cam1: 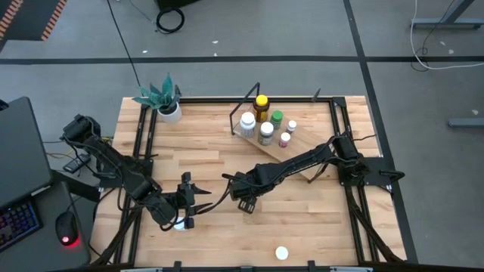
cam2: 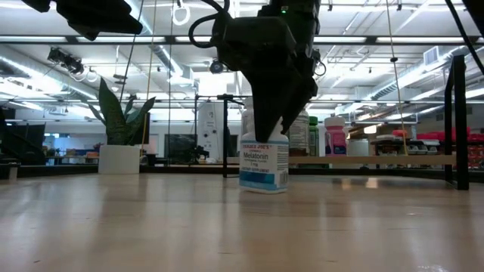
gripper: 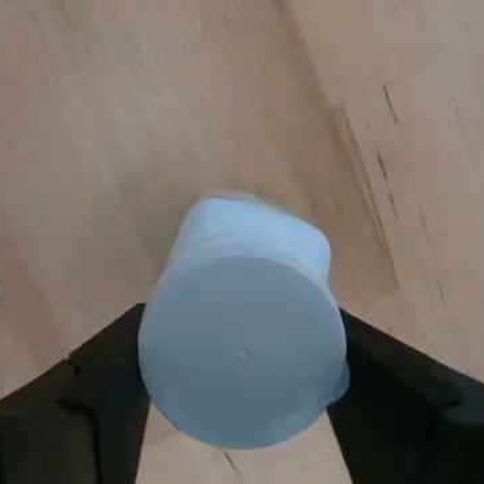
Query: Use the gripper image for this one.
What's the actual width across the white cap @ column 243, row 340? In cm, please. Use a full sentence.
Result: A grasp on the white cap @ column 243, row 340 requires a jaw opening of about 3.8 cm.
